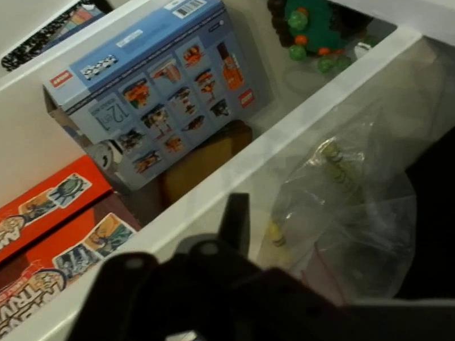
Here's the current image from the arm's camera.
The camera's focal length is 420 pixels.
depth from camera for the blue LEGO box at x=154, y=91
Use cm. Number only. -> 42.8
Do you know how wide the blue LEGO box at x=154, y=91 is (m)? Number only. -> 0.195
